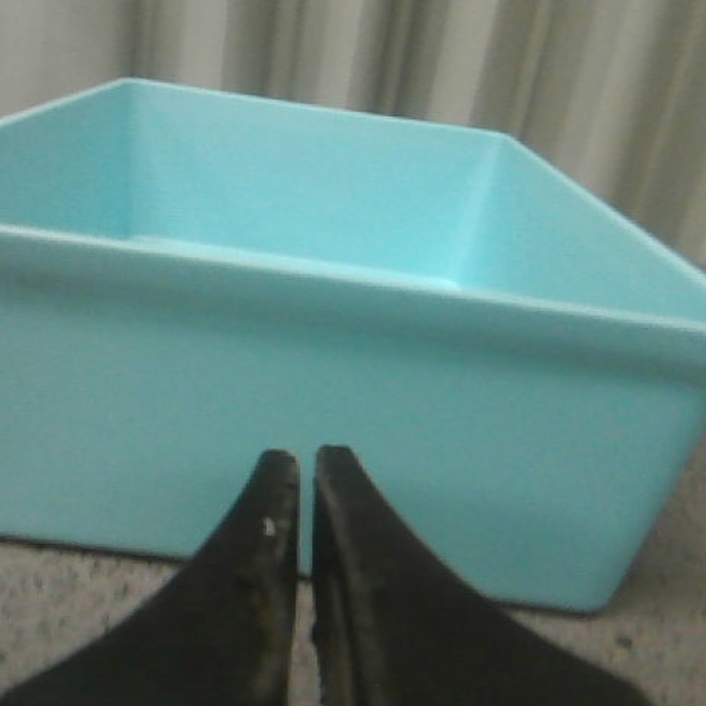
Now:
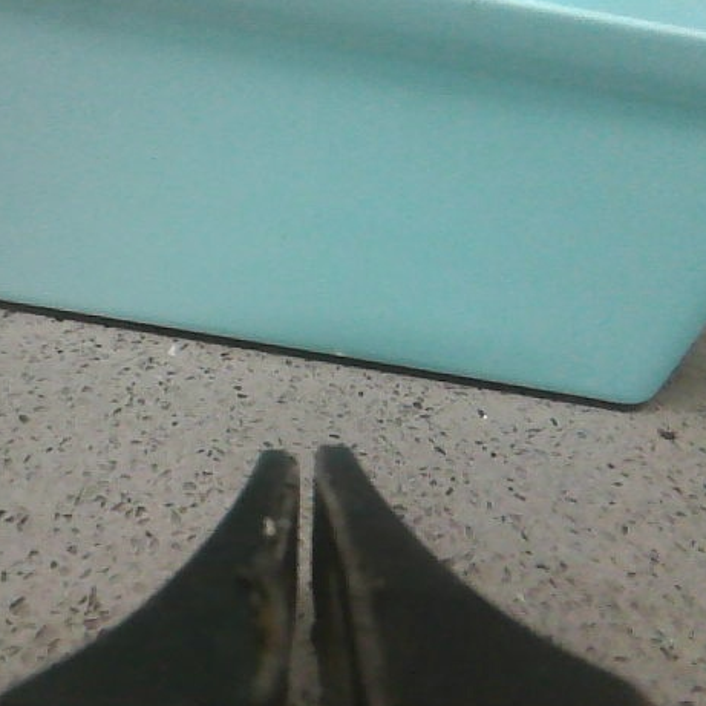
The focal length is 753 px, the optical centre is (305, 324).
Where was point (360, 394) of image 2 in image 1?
hidden
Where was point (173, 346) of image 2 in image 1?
[148, 572]
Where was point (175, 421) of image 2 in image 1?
hidden
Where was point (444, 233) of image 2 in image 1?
[394, 461]
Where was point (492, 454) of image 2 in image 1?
hidden
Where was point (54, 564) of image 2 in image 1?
out of view
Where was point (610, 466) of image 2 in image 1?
hidden
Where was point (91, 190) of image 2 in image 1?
[74, 434]
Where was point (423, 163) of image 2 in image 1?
[370, 403]
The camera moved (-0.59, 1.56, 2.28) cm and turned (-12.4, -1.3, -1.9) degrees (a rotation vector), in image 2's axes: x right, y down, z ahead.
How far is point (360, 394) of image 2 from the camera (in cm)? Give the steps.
Match in image 1: hidden, so can't triangulate
Depth by eye ≈ 21.2 cm
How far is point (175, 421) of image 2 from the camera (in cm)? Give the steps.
Match in image 1: hidden, so can't triangulate
Depth by eye ≈ 19.3 cm
